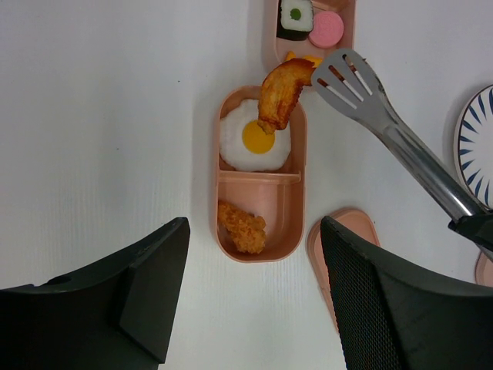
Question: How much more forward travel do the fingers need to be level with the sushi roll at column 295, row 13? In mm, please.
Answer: roughly 297 mm

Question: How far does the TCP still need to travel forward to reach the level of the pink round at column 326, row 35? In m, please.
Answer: roughly 0.297 m

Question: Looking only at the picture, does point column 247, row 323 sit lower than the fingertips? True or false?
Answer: true

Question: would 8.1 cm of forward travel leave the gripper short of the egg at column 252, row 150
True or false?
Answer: true

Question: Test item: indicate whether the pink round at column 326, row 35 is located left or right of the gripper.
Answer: right

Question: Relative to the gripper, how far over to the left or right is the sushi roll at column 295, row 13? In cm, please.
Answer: 4.9 cm to the right

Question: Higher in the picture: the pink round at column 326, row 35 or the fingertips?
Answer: the pink round at column 326, row 35

